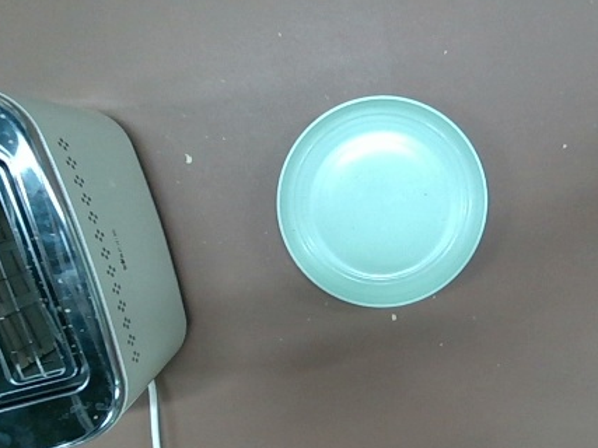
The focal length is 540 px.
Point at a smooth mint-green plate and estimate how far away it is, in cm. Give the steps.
Location: (383, 186)
Opposite edges: (277, 201), (486, 201)
Size in the image = 486 - 277 = 209 px
Actual size ≈ 19.8 cm
Distance = focal length × actual size / size in the image = 540 × 19.8 / 209 = 51.2 cm
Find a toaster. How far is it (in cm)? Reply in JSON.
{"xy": [34, 200], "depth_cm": 34.2}
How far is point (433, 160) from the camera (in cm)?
52.0
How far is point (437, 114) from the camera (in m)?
0.498
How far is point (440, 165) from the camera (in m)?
0.521
